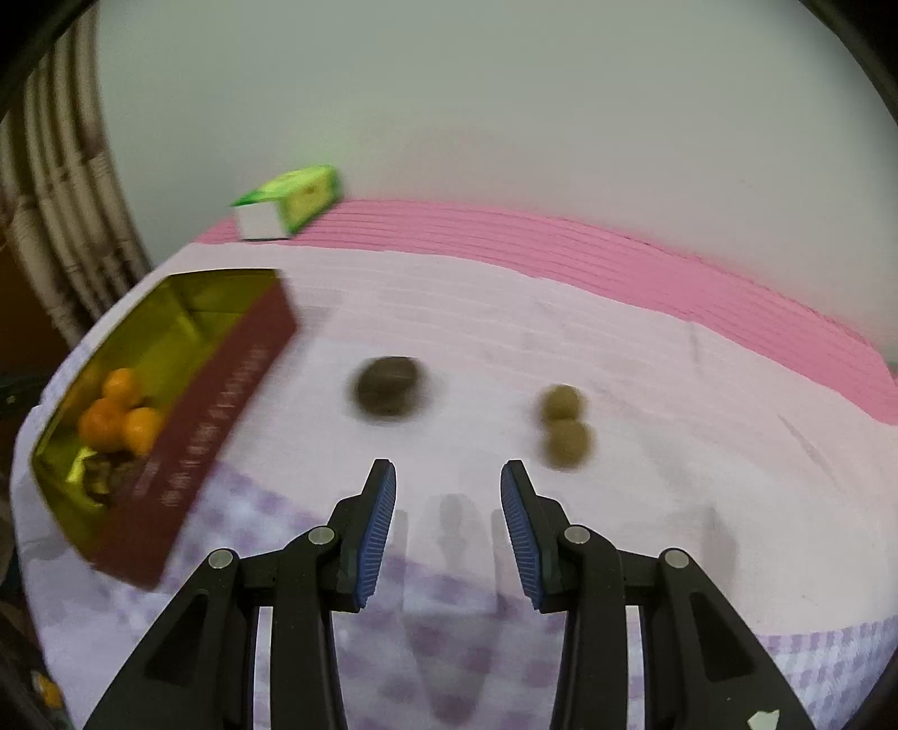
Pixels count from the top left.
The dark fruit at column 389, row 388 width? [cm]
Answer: 3.8 centimeters.
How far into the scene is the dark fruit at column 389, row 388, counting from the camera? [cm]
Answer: 17.7 centimeters.
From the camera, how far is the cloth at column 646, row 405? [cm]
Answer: 19.2 centimeters.
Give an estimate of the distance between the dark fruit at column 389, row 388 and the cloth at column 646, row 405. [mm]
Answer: 157 millimeters.
